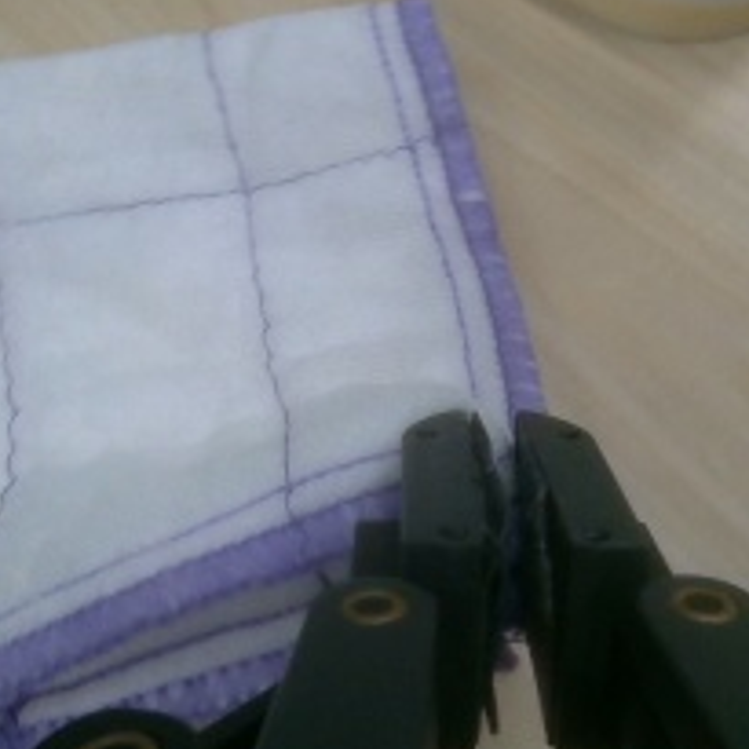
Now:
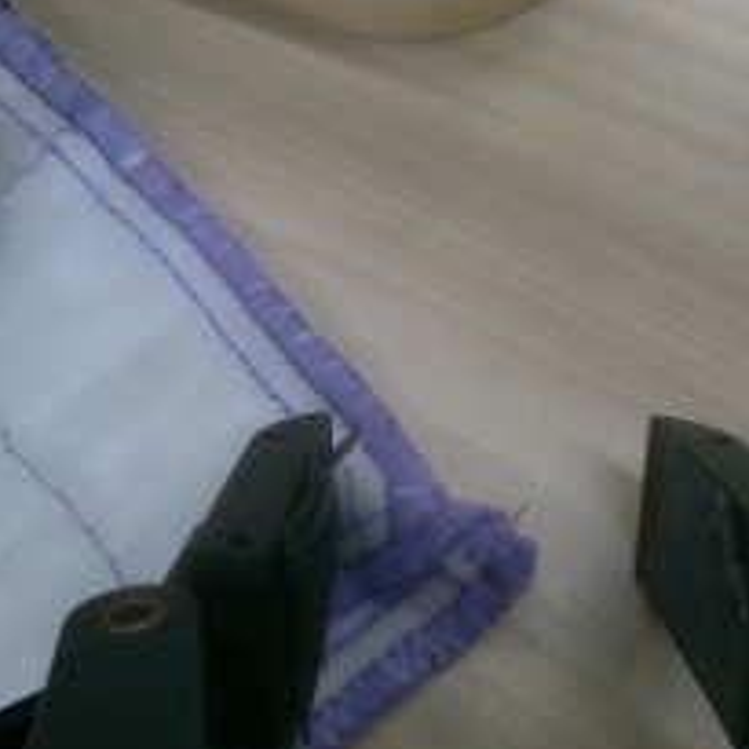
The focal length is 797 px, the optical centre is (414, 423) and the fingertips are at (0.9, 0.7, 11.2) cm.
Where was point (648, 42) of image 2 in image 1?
out of view
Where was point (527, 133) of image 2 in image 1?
[727, 123]
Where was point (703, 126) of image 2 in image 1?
out of view
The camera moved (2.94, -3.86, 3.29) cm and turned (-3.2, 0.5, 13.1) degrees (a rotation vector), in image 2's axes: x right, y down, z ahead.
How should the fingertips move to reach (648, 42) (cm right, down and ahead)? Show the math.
In image 1: out of view, so can't triangulate
Depth by eye: about 14.0 cm
Right of the camera = (x - centre x) * depth / focal length = (648 - 414) * 14.0 / 797 = 4.1 cm
Down from the camera = (y - centre y) * depth / focal length = (42 - 423) * 14.0 / 797 = -6.7 cm
Offset = (right, down, depth) - fingertips = (4.1, -6.7, 14.0) - (0.9, 0.7, 11.2) = (3.2, -7.4, 2.8) cm
Between the fingers? no
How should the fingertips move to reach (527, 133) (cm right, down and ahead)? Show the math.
In image 1: (727, 123)
Lens distortion: small
Corrected for the turn = (727, 123) rotated by (3.2, -0.5, -13.1) degrees = (644, 8)
Disparity in y = 8 - 133 = -125 px
Pixels from centre = 8 - 423 = -415 px
Depth = (focal length * move down - pixels from centre * move ahead) / disparity = (797 * (-3.86) - (-415) * 3.29) / (-125) = (-3076.42 - (-1365.35)) / (-125) = -1711.07 / (-125) = 13.7 cm
Right of the camera = (x - centre x) * depth / focal length = (527 - 414) * 13.7 / 797 = 1.9 cm
Down from the camera = (y - centre y) * depth / focal length = (133 - 423) * 13.7 / 797 = -5.0 cm
Offset = (right, down, depth) - fingertips = (1.9, -5.0, 13.7) - (0.9, 0.7, 11.2) = (1.0, -5.7, 2.5) cm
Between the fingers? no
